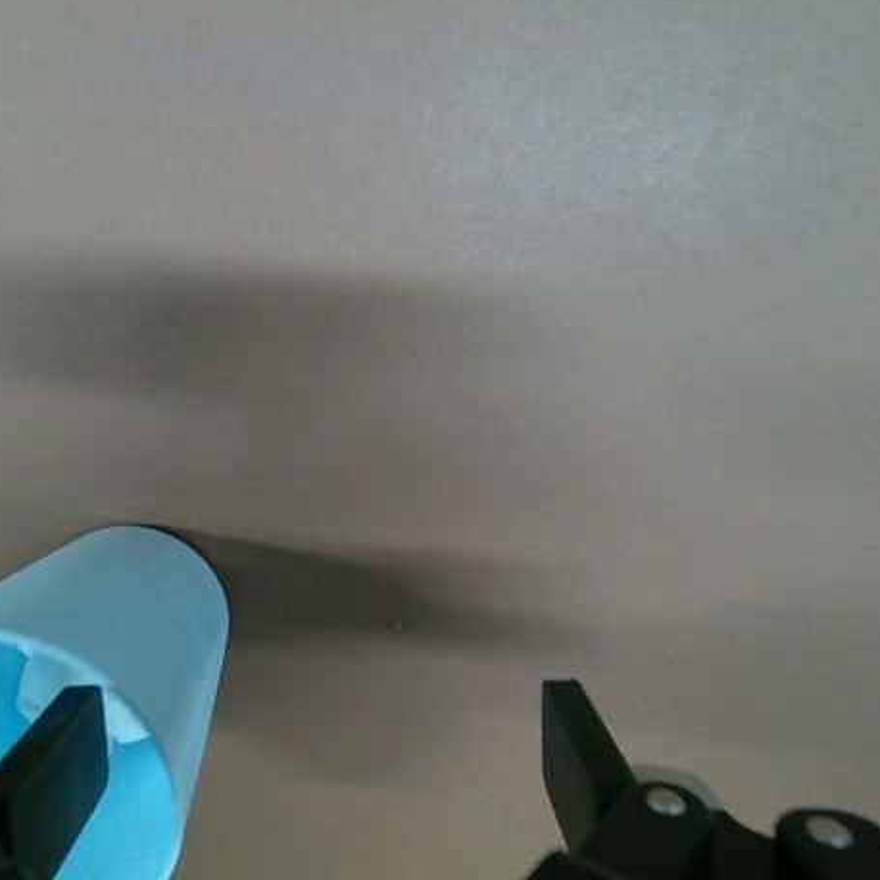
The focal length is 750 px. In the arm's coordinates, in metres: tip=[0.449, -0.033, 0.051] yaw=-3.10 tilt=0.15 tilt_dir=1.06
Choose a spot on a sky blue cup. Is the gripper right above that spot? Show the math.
Sky blue cup: at (122, 611)
Going straight down, the gripper lands at: (352, 575)
Offset right in the picture ≈ -0.052 m
Offset up in the picture ≈ 0.010 m, ignoring height (the point only appears below the landing spot because of the viewpoint)
Picture right, in the arm's axes = (cos(yaw), sin(yaw)) = (cos(-3.10), sin(-3.10)) = (-0.999, -0.042)
Picture up, in the arm's axes = (-sin(yaw), cos(yaw)) = (0.042, -0.999)
Move = offset right × picture right + offset up × picture up = -0.052 × (-0.999, -0.042) + 0.010 × (0.042, -0.999) = (0.052, -0.008) m
Goal = tip + move = (0.449, -0.033) + (0.052, -0.008) = (0.501, -0.041) m
Distance to move = √(0.052² + (-0.008)²) = 0.053 m
Lined up (within 0.02 m)? 0.053 ≥ 0.02, so no
